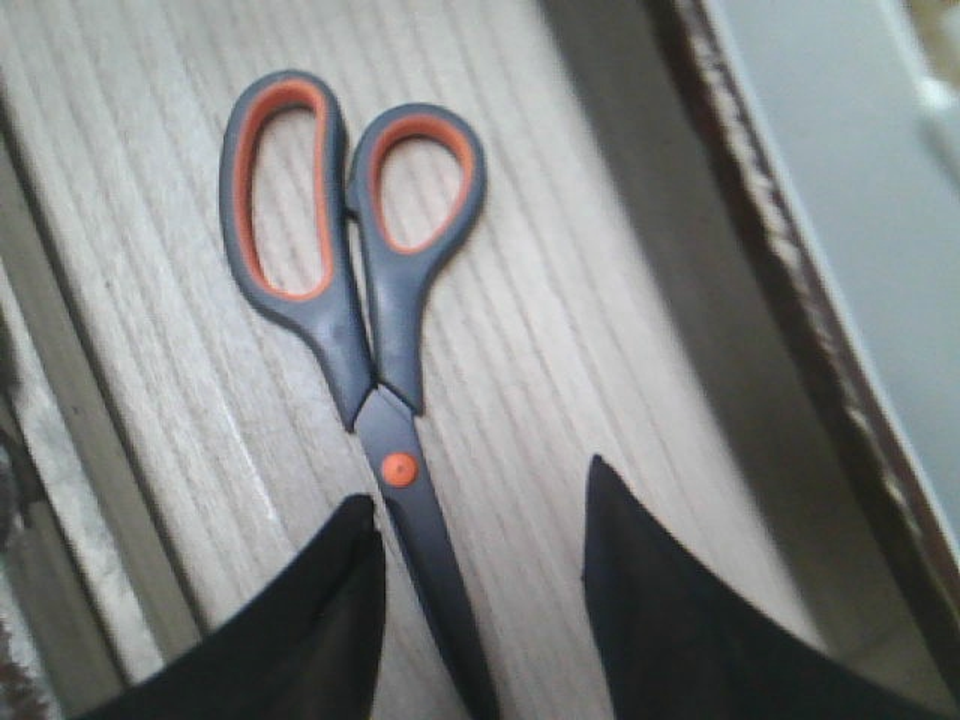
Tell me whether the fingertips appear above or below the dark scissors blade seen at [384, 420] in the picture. below
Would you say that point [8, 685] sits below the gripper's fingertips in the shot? yes
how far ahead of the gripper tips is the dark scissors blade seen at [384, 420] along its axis 9.2 cm
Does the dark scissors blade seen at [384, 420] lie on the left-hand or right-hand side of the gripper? left
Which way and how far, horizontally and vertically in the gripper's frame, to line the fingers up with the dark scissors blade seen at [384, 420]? 3.0 cm left, then 2.4 cm down
